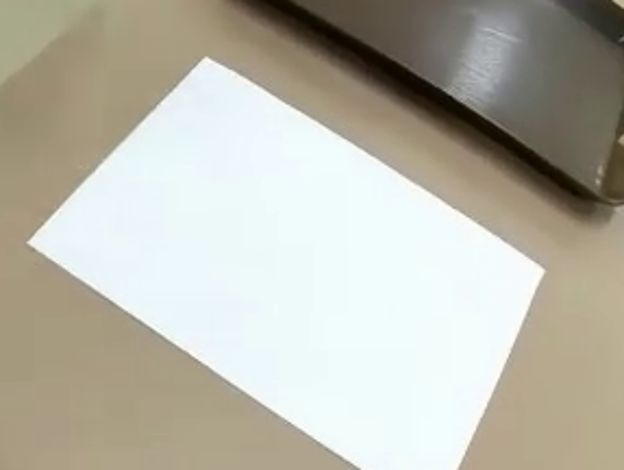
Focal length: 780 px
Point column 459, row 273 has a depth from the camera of 0.548 metres.
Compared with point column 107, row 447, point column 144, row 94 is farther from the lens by 0.139 metres.
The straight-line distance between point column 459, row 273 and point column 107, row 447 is 0.274 metres.
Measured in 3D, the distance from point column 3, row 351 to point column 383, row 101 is 0.351 metres.
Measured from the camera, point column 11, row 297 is 0.431 metres away.
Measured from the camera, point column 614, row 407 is 0.535 metres away.
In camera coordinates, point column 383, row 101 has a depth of 0.614 metres.
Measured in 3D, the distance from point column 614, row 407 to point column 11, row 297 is 0.420 metres.
